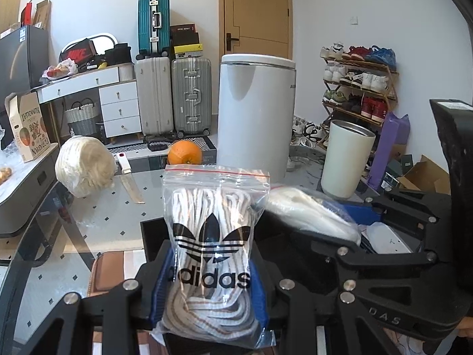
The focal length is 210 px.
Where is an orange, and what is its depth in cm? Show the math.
Pixel: (183, 152)
Opposite edges: (168, 152), (201, 152)
Size in pixels = 201 − 168 = 33 px
Actual size ≈ 6.1 cm
Distance = focal length × actual size / size in pixels = 210 × 6.1 / 33 = 38.8 cm
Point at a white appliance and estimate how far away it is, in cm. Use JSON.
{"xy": [256, 91], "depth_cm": 28.3}
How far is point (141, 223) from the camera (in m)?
0.17
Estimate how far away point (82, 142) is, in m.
0.32
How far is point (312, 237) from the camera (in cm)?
13.1
